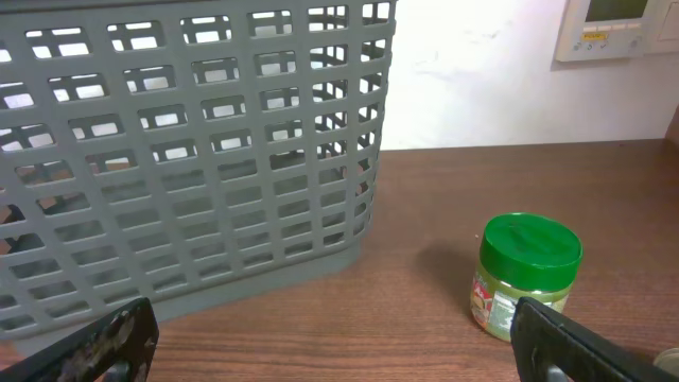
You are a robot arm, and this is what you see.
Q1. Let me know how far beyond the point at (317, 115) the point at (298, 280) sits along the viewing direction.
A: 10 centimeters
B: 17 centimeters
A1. A: 10 centimeters

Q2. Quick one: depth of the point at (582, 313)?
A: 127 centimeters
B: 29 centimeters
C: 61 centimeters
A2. B: 29 centimeters

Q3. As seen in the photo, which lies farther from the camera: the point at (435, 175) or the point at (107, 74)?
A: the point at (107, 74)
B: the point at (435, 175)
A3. B: the point at (435, 175)

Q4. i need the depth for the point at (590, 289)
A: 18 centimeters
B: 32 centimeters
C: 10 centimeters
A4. B: 32 centimeters

